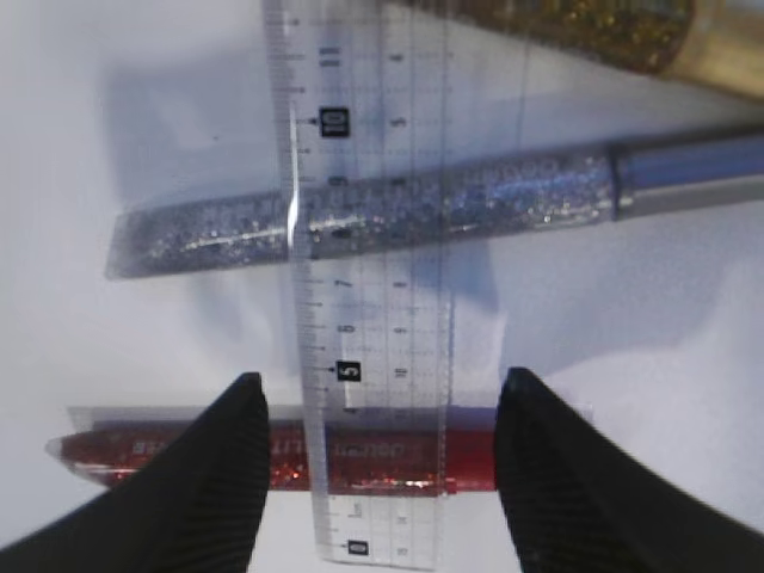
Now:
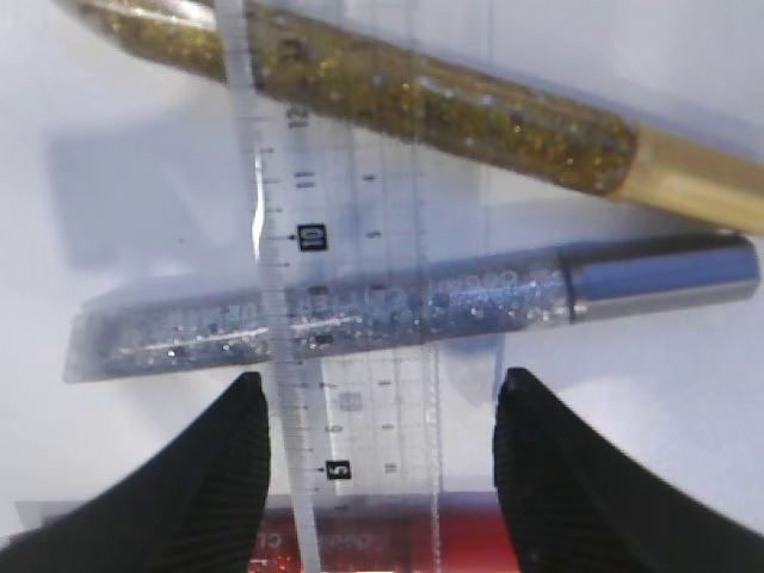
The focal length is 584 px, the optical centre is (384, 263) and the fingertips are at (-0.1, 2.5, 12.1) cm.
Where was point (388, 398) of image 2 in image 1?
[402, 300]
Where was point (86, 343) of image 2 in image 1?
[126, 240]
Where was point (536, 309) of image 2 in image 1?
[577, 201]
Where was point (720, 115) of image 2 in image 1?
out of view
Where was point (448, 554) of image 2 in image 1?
[452, 466]
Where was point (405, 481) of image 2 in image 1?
[414, 388]
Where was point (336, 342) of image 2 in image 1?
[353, 237]
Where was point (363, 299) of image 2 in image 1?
[384, 193]
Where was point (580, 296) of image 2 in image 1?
[627, 187]
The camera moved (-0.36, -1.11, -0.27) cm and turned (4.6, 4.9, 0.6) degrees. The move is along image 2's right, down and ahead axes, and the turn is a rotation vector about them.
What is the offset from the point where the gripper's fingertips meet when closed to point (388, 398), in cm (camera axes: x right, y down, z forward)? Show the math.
Match in image 1: (402, 300)
Lens distortion: small
Without the rotation = (402, 300) rotated by (-4.6, -4.9, -0.6) degrees = (353, 348)
Shift in y = 348 - 398 = -50 px
Pixels from centre = 348 - 263 = 85 px
Depth = (focal length × move down - pixels from centre × move ahead) / shift = (584 × (-1.11) - 85 × (-0.27)) / (-50) = (-648.24 - (-22.95)) / (-50) = -625.29 / (-50) = 12.5 cm
Right of the camera = (x - centre x) × depth / focal length = (388 - 384) × 12.5 / 584 = 0.1 cm
Down from the camera = (y - centre y) × depth / focal length = (398 - 263) × 12.5 / 584 = 2.9 cm
From the fingertips = (right, down, depth) - fingertips = (0.1, 2.9, 12.5) - (-0.1, 2.5, 12.1) = (0.2, 0.4, 0.4) cm
Between the fingers? yes
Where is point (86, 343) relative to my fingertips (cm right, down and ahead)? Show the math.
Match in image 1: (126, 240)
Lens distortion: small
Without the rotation = (126, 240) rotated by (-4.6, -4.9, -0.6) degrees = (64, 290)
Shift in y = 290 - 343 = -53 px
Pixels from centre = 290 - 263 = 27 px
Depth = (focal length × move down - pixels from centre × move ahead) / shift = (584 × (-1.11) - 27 × (-0.27)) / (-53) = (-648.24 - (-7.29)) / (-53) = -640.95 / (-53) = 12.1 cm
Right of the camera = (x - centre x) × depth / focal length = (86 - 384) × 12.1 / 584 = -6.2 cm
Down from the camera = (y - centre y) × depth / focal length = (343 - 263) × 12.1 / 584 = 1.7 cm
From the fingertips = (right, down, depth) - fingertips = (-6.2, 1.7, 12.1) - (-0.1, 2.5, 12.1) = (-6.1, -0.8, 0.0) cm
Between the fingers? no
